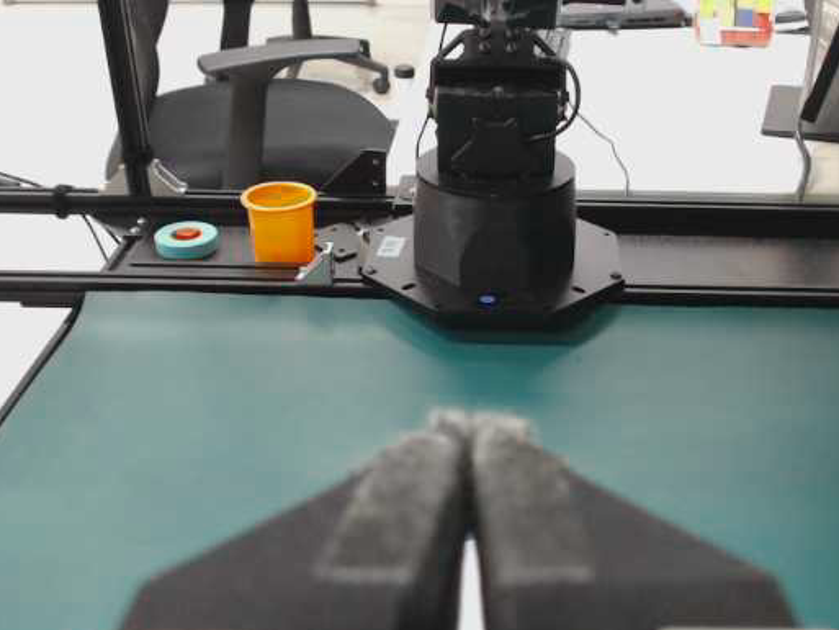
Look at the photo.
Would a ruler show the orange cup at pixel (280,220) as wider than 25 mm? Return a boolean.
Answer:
true
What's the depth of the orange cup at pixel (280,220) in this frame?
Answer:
approx. 86.5 cm
